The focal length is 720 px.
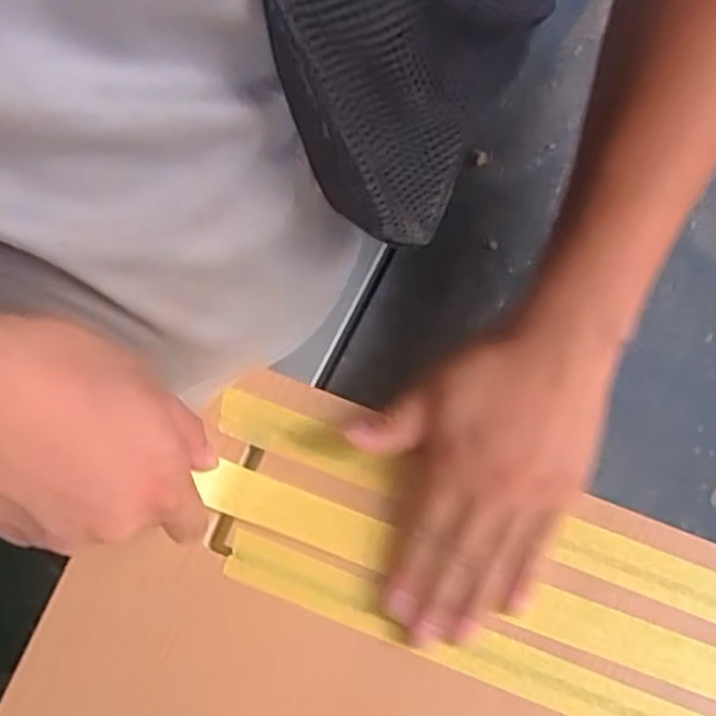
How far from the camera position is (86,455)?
0.908ft

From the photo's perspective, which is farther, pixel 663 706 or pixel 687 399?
pixel 687 399

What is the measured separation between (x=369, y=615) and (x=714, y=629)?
19.1 cm

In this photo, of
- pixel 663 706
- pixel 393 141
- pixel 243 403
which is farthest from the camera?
pixel 243 403

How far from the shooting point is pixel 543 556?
371mm

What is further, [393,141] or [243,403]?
[243,403]

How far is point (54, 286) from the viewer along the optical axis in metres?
0.314

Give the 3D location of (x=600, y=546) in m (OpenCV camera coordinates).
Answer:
(0.135, 0.108, 0.381)

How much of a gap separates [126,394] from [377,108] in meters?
0.144

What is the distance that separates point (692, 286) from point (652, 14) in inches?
6.14

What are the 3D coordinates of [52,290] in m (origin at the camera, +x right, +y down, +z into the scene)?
(-0.124, -0.021, 0.316)

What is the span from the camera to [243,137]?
0.294 meters

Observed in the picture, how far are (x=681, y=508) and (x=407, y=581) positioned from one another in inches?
7.00

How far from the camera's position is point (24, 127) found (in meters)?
0.261

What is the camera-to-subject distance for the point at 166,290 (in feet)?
1.061

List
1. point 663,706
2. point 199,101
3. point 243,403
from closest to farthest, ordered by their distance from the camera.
point 199,101 < point 663,706 < point 243,403

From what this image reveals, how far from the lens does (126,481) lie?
28.8cm

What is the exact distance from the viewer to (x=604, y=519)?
1.273 ft

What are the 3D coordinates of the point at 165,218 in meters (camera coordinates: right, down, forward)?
(-0.073, -0.047, 0.301)

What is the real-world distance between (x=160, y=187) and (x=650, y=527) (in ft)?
0.983

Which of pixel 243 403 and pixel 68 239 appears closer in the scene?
pixel 68 239

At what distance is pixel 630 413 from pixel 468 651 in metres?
0.184

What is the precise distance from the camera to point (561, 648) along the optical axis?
14.20 inches
